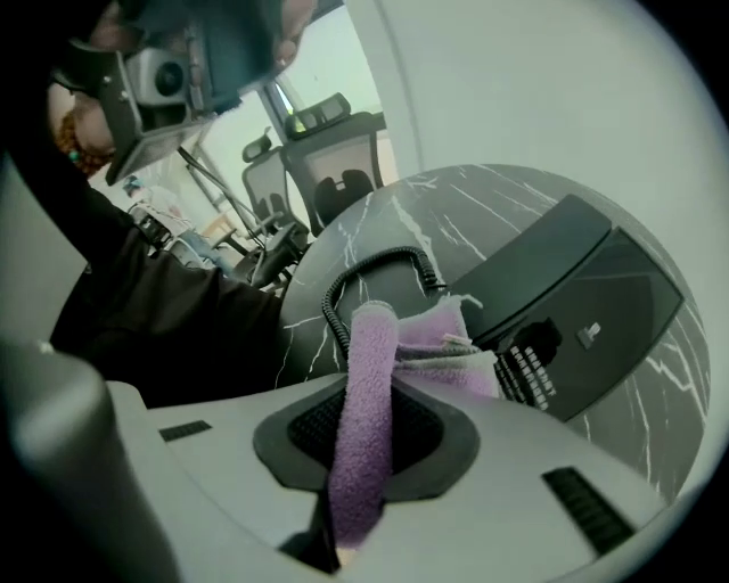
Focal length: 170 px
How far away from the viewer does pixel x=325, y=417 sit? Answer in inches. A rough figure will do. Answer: 3
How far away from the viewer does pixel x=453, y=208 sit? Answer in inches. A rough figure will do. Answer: 11
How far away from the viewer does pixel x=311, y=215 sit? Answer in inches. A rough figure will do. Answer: 36
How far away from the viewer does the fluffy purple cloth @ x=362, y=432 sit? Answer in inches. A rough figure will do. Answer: 3
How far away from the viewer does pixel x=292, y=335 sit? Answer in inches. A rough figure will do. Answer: 8
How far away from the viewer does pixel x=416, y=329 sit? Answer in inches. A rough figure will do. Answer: 4
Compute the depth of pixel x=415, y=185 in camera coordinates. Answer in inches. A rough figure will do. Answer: 16
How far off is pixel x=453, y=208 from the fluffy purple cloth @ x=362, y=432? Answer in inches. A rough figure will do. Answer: 14
